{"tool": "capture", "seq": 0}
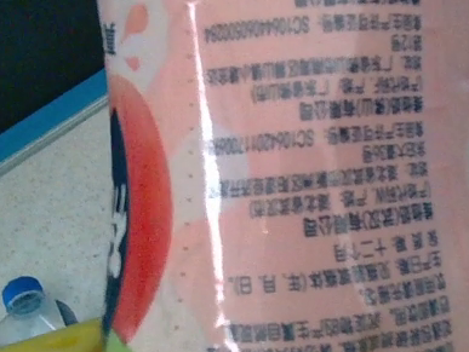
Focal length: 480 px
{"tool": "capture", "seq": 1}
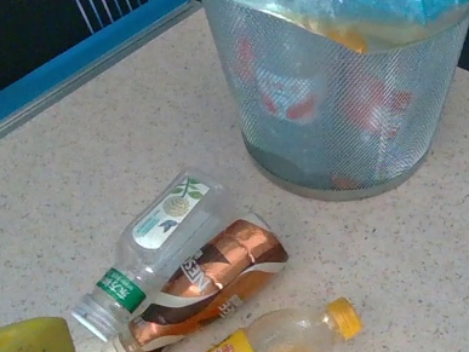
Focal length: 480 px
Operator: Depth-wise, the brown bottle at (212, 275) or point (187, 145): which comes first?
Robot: brown bottle at (212, 275)
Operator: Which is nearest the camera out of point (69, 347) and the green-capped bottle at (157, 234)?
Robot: point (69, 347)
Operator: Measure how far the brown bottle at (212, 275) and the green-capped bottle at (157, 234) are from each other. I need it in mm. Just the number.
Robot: 65
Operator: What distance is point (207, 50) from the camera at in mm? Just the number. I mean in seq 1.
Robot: 665
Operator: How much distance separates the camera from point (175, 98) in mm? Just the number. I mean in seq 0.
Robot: 64
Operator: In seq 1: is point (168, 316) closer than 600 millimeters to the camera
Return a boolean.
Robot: True
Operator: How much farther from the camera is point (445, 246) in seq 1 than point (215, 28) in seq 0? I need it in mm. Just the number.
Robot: 358
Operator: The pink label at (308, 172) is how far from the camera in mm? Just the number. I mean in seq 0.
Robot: 60
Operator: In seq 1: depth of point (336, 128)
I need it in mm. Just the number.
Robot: 396
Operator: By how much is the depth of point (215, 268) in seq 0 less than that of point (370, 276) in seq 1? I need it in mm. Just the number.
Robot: 355
